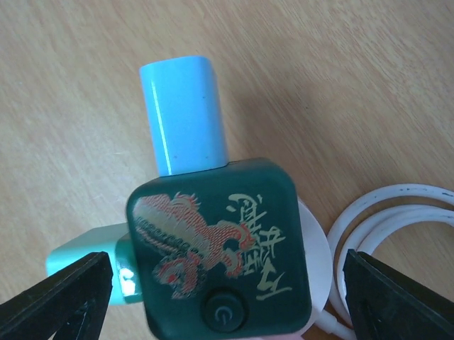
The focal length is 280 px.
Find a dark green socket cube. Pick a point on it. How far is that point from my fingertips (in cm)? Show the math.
Where the fingertips would meet: at (226, 266), depth ~ 9.5 cm
Dark green socket cube: at (216, 236), depth ~ 8.7 cm
Forward = object depth - fingertip depth = 8.7 - 9.5 = -0.8 cm
Right of the fingertips ~ -0.3 cm
Down from the fingertips ~ -1.2 cm
Total distance = sqrt(forward**2 + right**2 + down**2) = sqrt((-0.8)**2 + (-0.3)**2 + (-1.2)**2) = 1.5 cm
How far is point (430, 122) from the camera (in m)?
0.163
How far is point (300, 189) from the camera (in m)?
0.175
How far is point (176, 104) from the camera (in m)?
0.100
